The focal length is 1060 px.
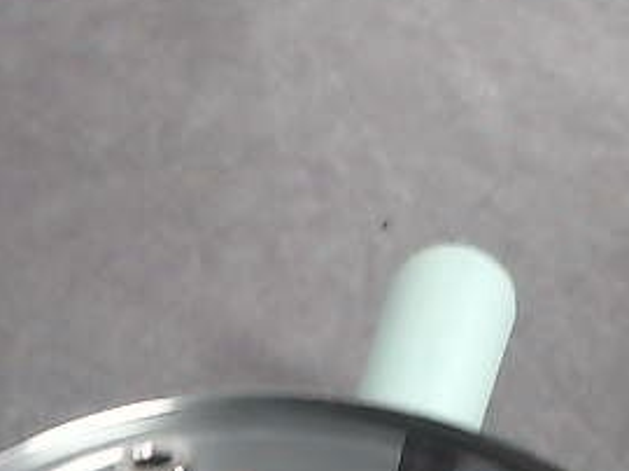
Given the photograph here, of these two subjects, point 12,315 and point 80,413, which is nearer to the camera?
point 80,413

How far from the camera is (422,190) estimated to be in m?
0.48

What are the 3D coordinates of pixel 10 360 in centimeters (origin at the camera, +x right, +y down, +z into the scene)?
(-11.1, 4.6, 38.5)

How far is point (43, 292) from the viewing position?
1.356ft

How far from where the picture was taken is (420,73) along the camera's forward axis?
0.55 metres

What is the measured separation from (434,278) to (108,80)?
318mm

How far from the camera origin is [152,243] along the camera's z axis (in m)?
0.44

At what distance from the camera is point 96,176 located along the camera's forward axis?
0.47 metres

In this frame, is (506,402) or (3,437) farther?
(506,402)

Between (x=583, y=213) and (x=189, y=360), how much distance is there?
0.629 feet

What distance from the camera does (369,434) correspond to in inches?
7.47

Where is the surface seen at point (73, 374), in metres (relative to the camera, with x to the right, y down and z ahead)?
(-0.088, 0.050, 0.381)

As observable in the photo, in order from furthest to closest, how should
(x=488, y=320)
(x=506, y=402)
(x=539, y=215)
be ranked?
(x=539, y=215), (x=506, y=402), (x=488, y=320)

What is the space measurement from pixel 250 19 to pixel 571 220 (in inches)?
8.48

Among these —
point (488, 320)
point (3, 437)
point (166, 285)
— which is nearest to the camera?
point (488, 320)

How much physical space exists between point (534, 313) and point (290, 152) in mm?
141

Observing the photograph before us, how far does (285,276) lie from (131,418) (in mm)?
240

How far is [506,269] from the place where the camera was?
1.440 feet

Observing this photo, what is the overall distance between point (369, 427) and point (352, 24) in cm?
42.0

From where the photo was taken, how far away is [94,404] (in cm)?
37.0

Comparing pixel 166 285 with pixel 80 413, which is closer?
pixel 80 413

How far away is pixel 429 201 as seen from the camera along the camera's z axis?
0.47m

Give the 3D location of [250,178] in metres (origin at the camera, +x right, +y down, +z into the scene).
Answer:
(-0.029, -0.025, 0.477)
